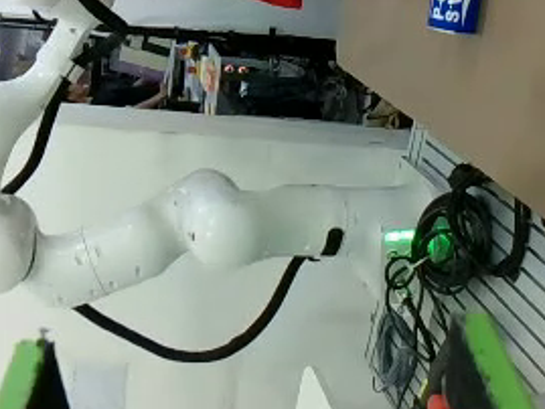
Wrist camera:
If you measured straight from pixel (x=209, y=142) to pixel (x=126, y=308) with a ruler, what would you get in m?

I get 0.52 m.

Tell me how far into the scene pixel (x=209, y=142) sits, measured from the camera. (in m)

Approximately 1.97 m.

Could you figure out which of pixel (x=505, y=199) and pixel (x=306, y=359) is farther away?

Looks like pixel (x=306, y=359).

